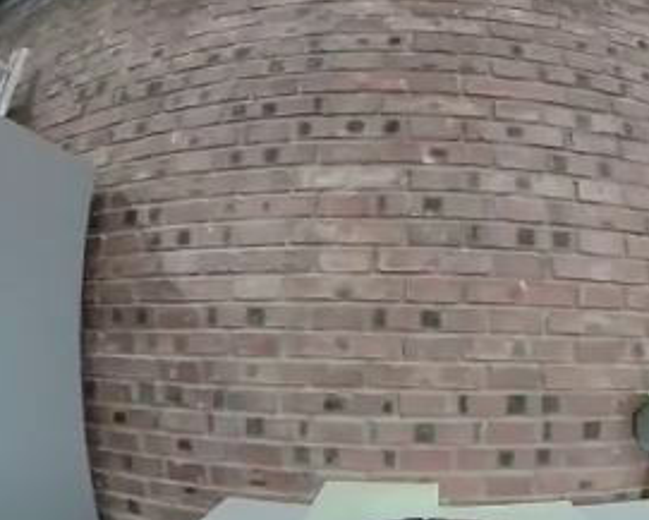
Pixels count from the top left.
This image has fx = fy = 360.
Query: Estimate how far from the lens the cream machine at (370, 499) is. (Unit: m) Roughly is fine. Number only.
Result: 0.62
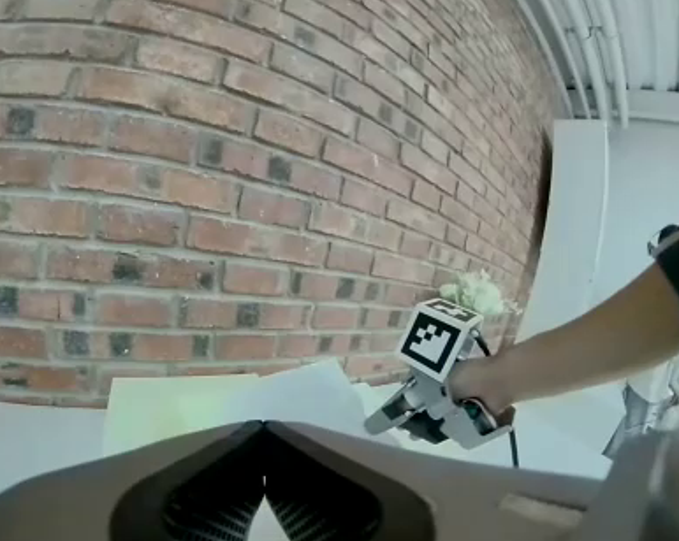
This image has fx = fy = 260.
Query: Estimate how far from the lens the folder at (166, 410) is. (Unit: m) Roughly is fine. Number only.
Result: 0.29
